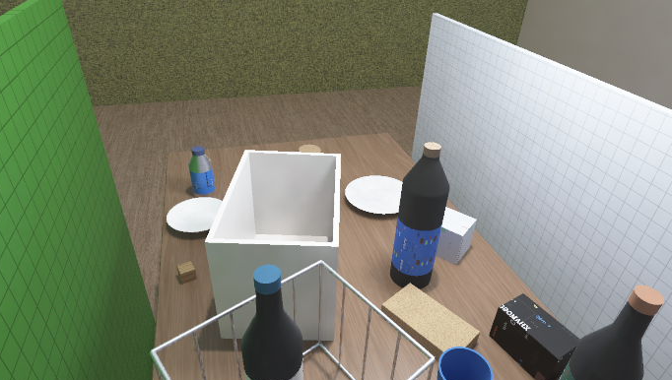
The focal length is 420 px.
How far is the bottle located at (x=420, y=220) from me, looking through this camera?
Approximately 30.4 in

Which of the plate located at (x=374, y=194) and the surface at (x=7, y=265) is the camera farther from?
The plate located at (x=374, y=194)

camera to the surface at (x=588, y=199) distance pls
Approximately 33.1 in

Check whether the surface at (x=451, y=316) lies at a greater depth than the surface at (x=283, y=238).
No

